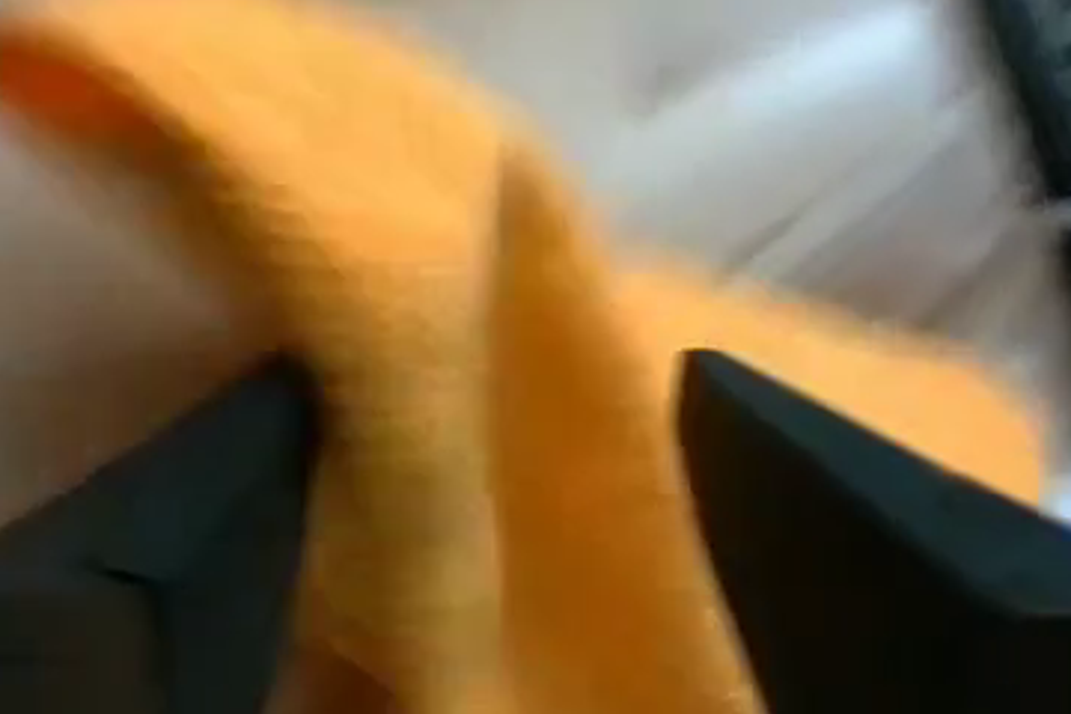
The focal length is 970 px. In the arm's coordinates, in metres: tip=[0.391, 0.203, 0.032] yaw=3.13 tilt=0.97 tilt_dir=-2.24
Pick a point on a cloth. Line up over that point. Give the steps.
Cloth: at (394, 191)
Where the gripper would land: (476, 403)
Gap right in the image ≈ -0.012 m
Gap up in the image ≈ 0.024 m
Image right, in the arm's axes = (cos(yaw), sin(yaw)) = (cos(3.13), sin(3.13)) = (-1.000, 0.012)
Image up, in the arm's axes = (-sin(yaw), cos(yaw)) = (-0.012, -1.000)
Move = gap right · image right + gap up · image up = -0.012 · (-1.000, 0.012) + 0.024 · (-0.012, -1.000) = (0.012, -0.024) m
Target = tip + move = (0.391, 0.203) + (0.012, -0.024) = (0.403, 0.179) m
Distance to move = √(0.012² + (-0.024)²) = 0.027 m
Lined up to begin with (within 0.02 m)? 0.027 ≥ 0.02, so no
